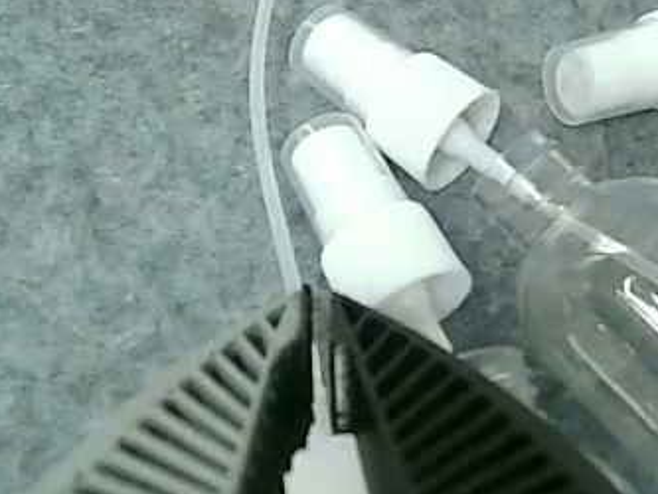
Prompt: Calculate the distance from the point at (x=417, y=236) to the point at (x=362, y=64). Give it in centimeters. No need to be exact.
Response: 4

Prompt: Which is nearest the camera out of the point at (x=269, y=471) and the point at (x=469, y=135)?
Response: point at (x=269, y=471)

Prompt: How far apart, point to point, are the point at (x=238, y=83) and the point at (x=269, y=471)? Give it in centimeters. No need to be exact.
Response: 10

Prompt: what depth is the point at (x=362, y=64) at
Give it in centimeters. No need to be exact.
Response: 18

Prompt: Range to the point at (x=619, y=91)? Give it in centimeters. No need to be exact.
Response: 17

